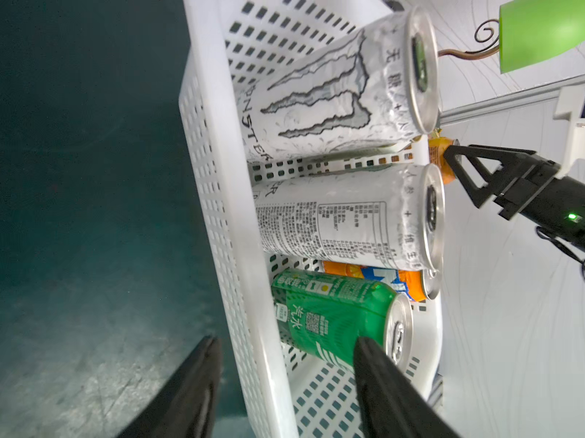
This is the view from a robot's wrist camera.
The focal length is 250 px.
<question>Tell me if the tool tip is pointed at the basket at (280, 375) with no more than 4 centimetres of miss.</question>
<answer>Yes.</answer>
<question>How far forward, along the gripper's axis, is the orange can at (419, 283) from the tips of the jaws? Round it. Write numbers in words.</question>
<answer>Ten centimetres.</answer>
<question>How far to the side of the end effector does the orange can at (419, 283) lie? Round it. Write numbers in words.</question>
<answer>Eleven centimetres to the right.</answer>
